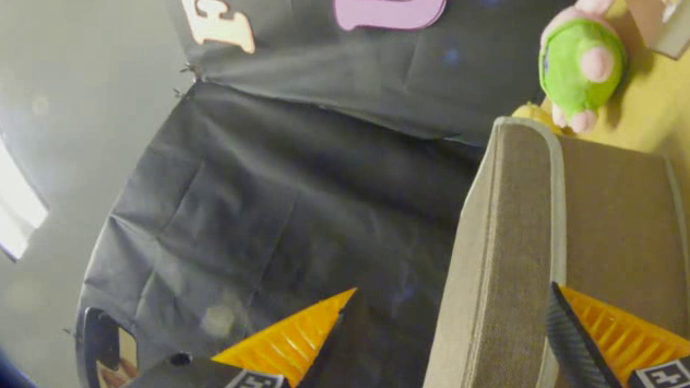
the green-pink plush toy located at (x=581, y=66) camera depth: 11.8 in
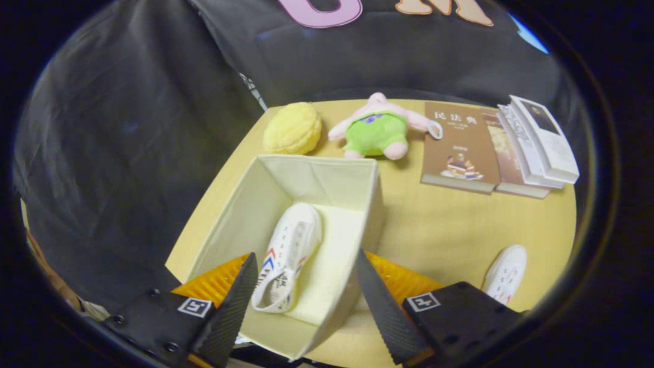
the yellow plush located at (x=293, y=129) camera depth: 18.8 in
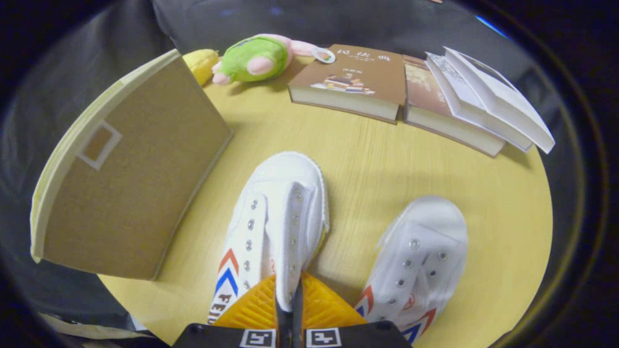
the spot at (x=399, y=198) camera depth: 8.2 in
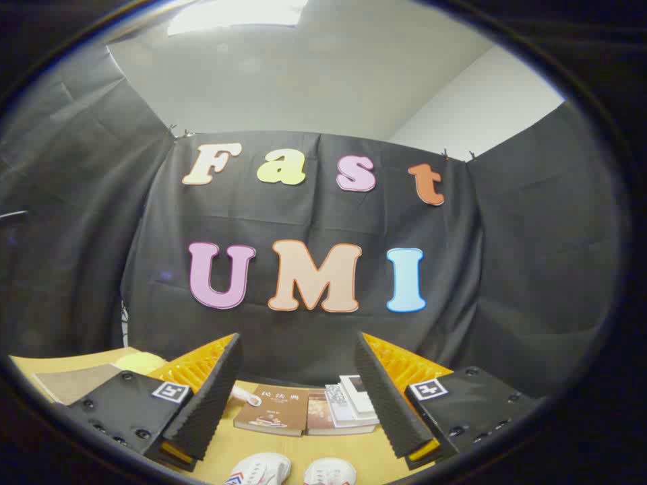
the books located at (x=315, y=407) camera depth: 17.5 in
